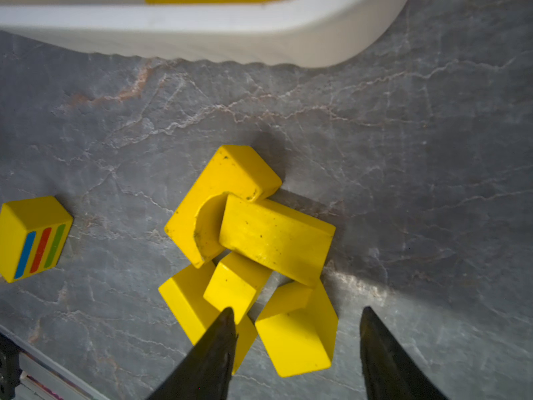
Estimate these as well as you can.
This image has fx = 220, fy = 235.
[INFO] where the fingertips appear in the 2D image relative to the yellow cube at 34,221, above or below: below
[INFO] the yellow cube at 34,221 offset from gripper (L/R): left: 8 in
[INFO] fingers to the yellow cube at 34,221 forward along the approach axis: 3 in
